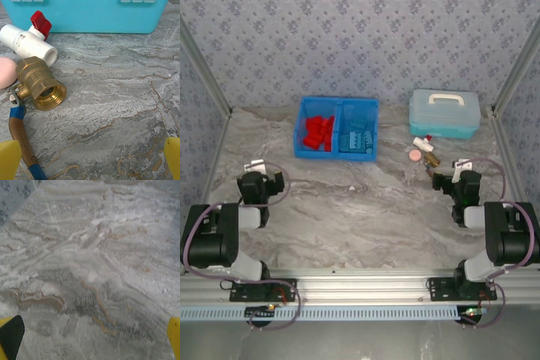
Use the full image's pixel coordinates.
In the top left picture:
What's the camera's distance to the brass valve located at [38, 83]? Reply in plain English.
I'd estimate 5.8 in.
Is the gap between the camera and the point at [148, 11] smaller than 20 in? True or false?
true
The point at [26, 87] is how far from the camera? Reply in plain English.
Around 6.2 in.
From the camera, how far is the red handle located at [40, 24]? Reply in plain English.
7.7 in, roughly.
Which has the larger depth value, the point at [160, 157] or the point at [107, 57]? Reply in plain English.
The point at [107, 57] is more distant.
Work out how far the point at [123, 55] is from the camera's viewpoint. Reply in plain English.
About 8.8 in from the camera.
What's the depth of the point at [122, 95] in this frame? Reply in plain English.
Close to 7.1 in.
